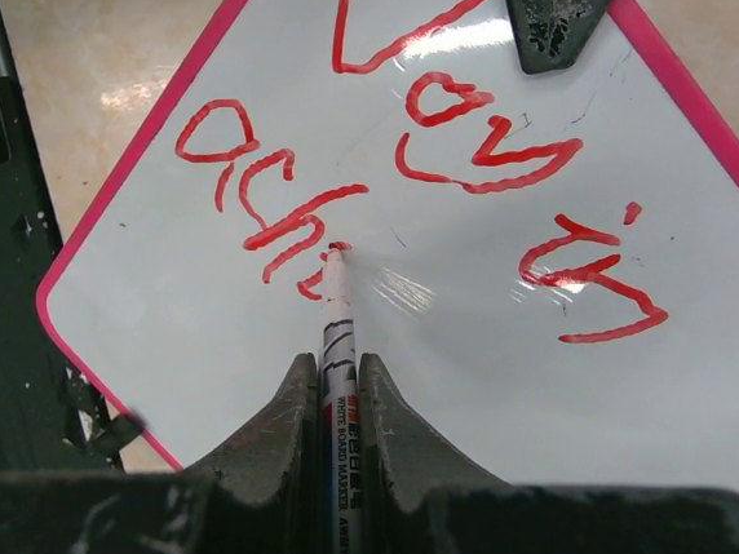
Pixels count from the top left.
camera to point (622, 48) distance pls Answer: around 13.4 cm
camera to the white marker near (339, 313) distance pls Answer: around 15.2 cm
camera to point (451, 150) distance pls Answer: around 16.0 cm
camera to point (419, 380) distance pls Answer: around 20.1 cm
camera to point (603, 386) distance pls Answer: around 17.4 cm
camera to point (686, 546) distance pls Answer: around 3.2 cm
